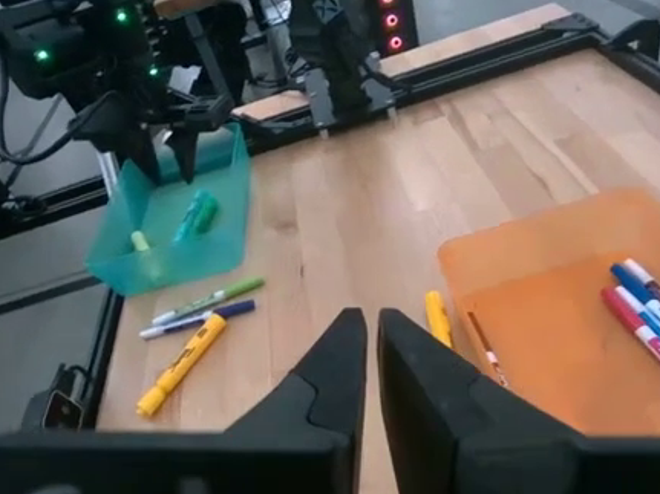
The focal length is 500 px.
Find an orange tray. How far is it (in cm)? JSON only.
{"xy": [527, 274], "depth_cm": 47.0}
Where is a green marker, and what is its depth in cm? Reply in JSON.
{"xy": [244, 286], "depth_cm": 57.3}
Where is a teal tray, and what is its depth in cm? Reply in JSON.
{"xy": [146, 208], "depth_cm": 76.3}
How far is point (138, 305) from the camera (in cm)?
61.5
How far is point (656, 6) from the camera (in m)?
2.509
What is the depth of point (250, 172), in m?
0.751
